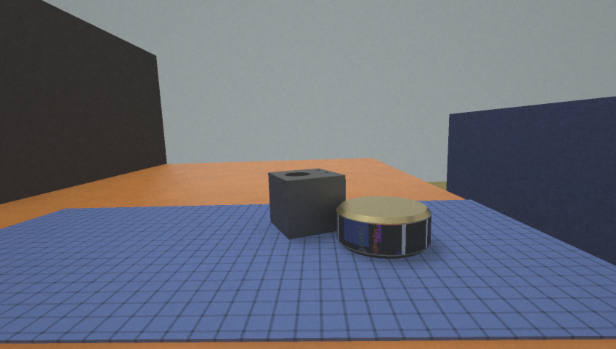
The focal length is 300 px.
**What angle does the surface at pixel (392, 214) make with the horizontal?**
About 1 degree

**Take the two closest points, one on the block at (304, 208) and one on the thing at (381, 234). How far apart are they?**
About 0.4cm

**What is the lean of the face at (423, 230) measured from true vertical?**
About 0 degrees

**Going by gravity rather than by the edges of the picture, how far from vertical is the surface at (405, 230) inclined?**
About 0 degrees

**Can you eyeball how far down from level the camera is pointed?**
About 9 degrees

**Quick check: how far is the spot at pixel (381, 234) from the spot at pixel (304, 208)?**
About 8.6cm

